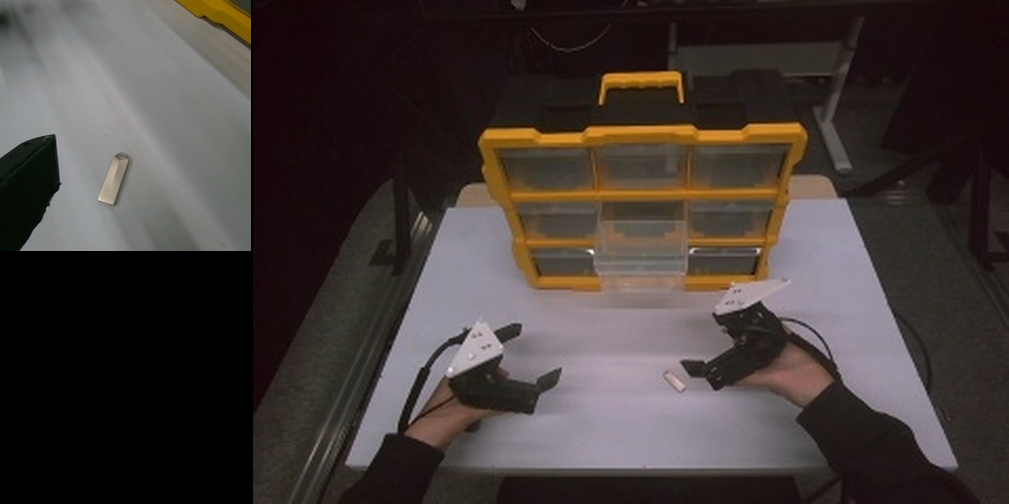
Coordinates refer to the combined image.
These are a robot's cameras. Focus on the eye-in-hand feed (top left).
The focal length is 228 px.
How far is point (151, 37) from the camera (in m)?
0.25
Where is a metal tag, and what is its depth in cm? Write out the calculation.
Position in the image: (114, 178)
Edges: (105, 203), (122, 152)
Size in the image = √((122 - 105)² + (203 - 152)²) = 54 px
Real size ≈ 3.9 cm
Depth = focal length × real size / size in the image = 228 × 3.9 / 54 = 16.5 cm
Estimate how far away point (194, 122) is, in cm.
18.7
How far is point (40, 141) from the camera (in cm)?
7.9
